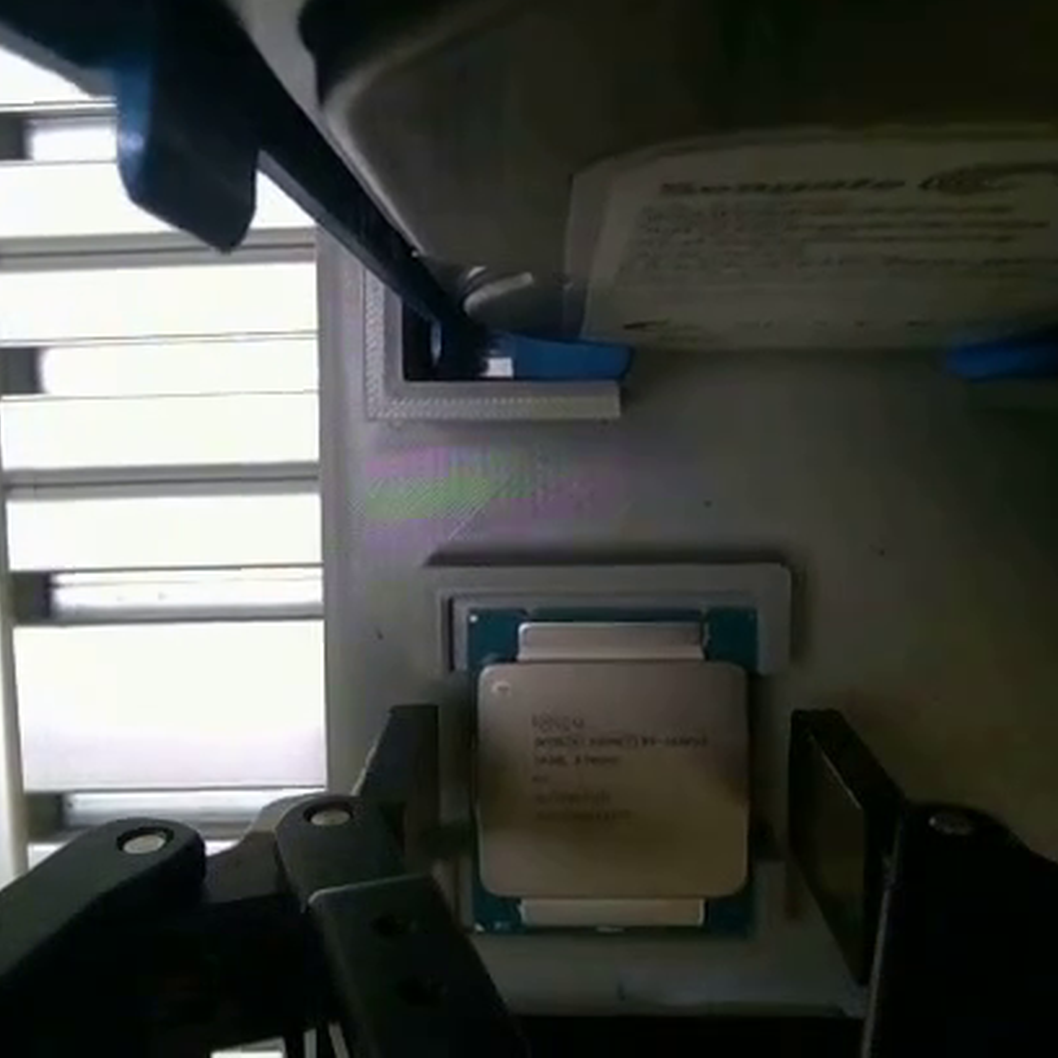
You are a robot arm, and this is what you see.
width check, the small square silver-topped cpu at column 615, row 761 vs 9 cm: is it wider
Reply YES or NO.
NO
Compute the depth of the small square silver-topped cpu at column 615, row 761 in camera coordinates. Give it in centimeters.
Its depth is about 15.7 cm.
